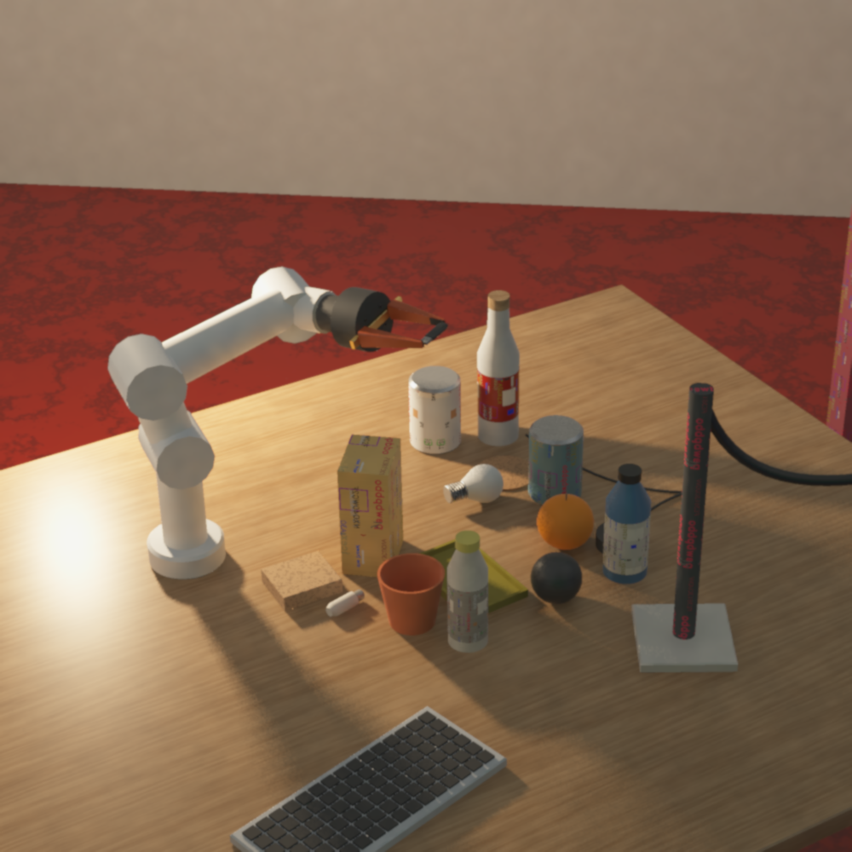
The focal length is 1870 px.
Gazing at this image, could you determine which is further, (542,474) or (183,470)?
(542,474)

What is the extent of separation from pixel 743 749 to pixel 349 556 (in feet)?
1.904

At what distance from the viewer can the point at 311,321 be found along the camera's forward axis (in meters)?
2.569

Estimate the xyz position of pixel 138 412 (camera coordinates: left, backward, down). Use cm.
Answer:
(35.4, -230.6, -1.6)

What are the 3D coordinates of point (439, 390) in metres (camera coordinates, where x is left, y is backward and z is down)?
(-0.019, -2.644, -0.050)

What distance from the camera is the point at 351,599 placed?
238.9 centimetres

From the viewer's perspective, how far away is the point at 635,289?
4.418 m

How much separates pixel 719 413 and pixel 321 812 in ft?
3.319

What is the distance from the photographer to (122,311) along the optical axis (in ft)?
14.319

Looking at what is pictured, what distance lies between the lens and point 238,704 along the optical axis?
224.4 centimetres

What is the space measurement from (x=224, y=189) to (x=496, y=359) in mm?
2407

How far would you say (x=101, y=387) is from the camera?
4073 millimetres

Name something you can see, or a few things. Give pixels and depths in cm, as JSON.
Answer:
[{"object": "bulb", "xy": [476, 486], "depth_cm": 256.4}, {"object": "box", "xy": [370, 503], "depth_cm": 239.3}]

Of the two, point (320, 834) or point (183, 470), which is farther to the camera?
point (183, 470)

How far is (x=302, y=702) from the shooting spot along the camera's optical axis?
224.5 centimetres

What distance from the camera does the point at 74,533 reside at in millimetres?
2549

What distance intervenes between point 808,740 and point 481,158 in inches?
110.79

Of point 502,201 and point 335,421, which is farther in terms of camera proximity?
point 502,201
